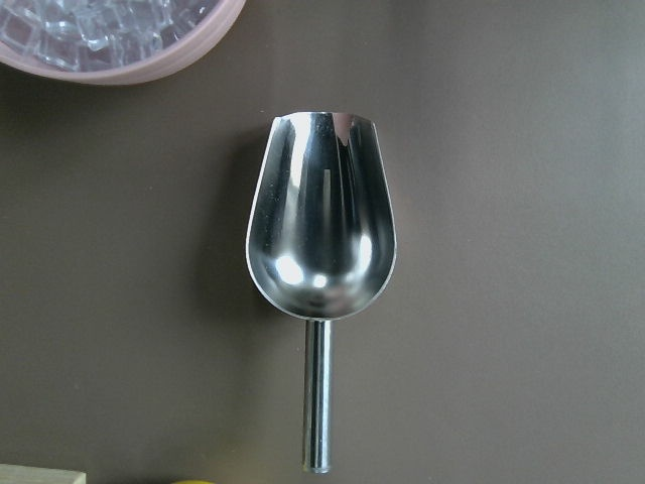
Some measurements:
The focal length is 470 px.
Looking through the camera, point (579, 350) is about 34.1 centimetres away.
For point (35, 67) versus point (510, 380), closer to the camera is point (35, 67).
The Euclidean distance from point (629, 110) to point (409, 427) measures 28.1 centimetres.
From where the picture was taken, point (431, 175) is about 33.9 centimetres away.
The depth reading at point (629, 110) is 33.6 centimetres.
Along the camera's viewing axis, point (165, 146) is 34.1 centimetres out.
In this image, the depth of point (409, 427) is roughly 34.5 centimetres.
